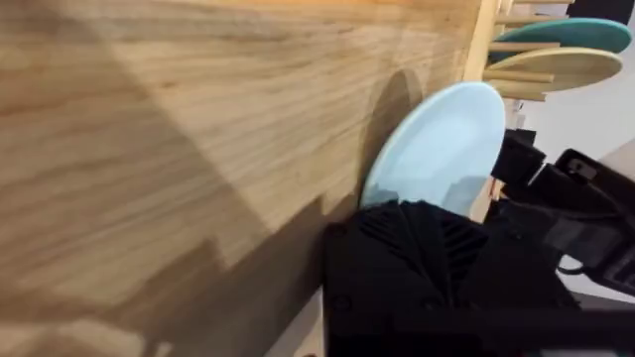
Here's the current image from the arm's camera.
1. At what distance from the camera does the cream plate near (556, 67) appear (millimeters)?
Along the camera's viewing axis, the cream plate near (556, 67) is 321 millimeters out.
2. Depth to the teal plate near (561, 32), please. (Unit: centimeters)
The teal plate near (561, 32) has a depth from the camera of 30.3 centimeters.
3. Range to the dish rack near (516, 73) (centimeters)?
Relative to the camera, the dish rack near (516, 73) sits at a depth of 32.9 centimeters.
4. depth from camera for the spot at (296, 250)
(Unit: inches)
The spot at (296, 250) has a depth from the camera of 5.7 inches.
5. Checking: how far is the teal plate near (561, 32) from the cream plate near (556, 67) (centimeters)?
The segment joining the teal plate near (561, 32) and the cream plate near (556, 67) has a length of 3.1 centimeters.
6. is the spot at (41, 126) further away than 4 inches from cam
No
